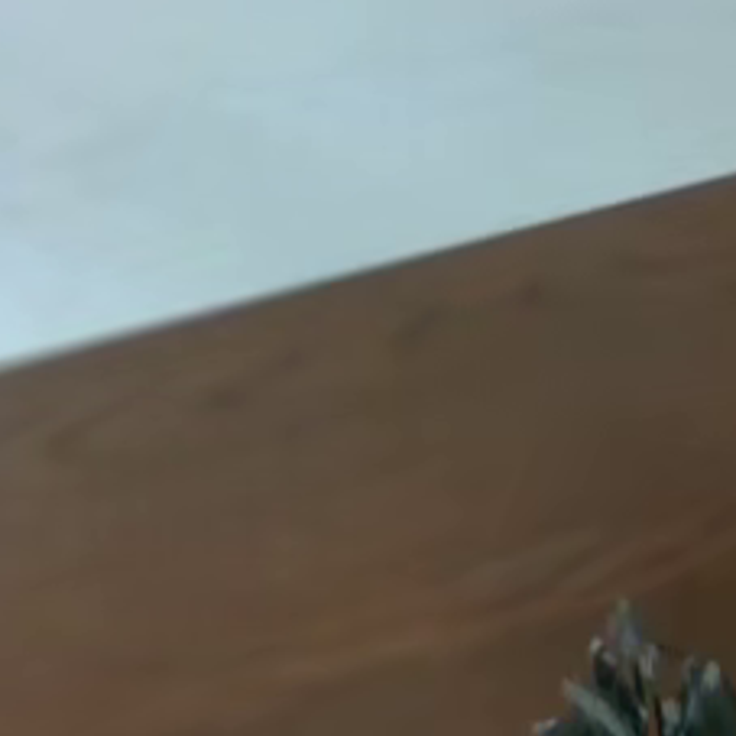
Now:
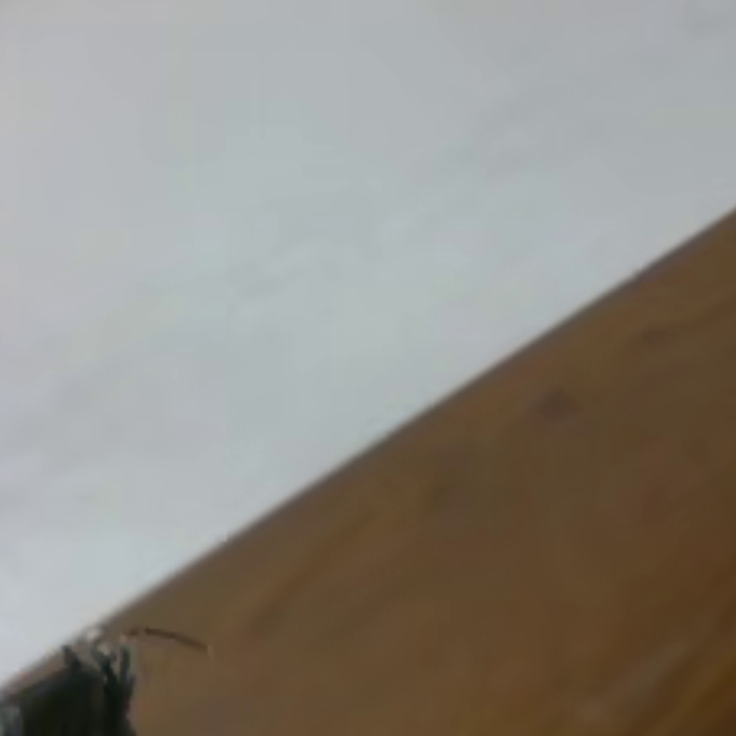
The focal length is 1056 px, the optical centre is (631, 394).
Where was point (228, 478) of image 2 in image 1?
[221, 261]
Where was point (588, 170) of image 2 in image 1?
[632, 92]
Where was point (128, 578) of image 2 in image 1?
[104, 320]
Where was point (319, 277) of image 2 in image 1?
[360, 110]
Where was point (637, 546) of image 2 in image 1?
[566, 446]
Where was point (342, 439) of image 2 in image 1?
[334, 258]
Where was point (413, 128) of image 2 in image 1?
[488, 4]
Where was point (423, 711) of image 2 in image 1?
[342, 526]
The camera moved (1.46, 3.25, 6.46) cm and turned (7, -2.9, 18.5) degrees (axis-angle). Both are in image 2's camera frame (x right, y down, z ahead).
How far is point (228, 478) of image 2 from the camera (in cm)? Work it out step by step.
Same point in image 1: (221, 261)
Lens distortion: small
With the camera's turn undone = (221, 261) rotated by (-7, 2.9, -18.5) degrees = (281, 515)
Parallax in x = 281 - 228 = 53 px
Pixels from centre = 281 - 631 = -350 px
Depth = (focal length * move right - pixels from centre * move ahead) / parallax = (1056 * 1.46 - (-350) * 6.46) / 53 = (1541.76 - (-2261)) / 53 = 3802.76 / 53 = 71.8 cm
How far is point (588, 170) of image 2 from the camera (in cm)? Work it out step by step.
Same point in image 1: (632, 92)
Lens distortion: small
With the camera's turn undone = (632, 92) rotated by (-7, 2.9, -18.5) degrees = (611, 232)
Parallax in y = 232 - 170 = 62 px
Pixels from centre = 232 - 394 = -162 px
Depth = (focal length * move down - pixels from centre * move ahead) / parallax = (1056 * 3.25 - (-162) * 6.46) / 62 = (3432 - (-1046.52)) / 62 = 4478.52 / 62 = 72.2 cm
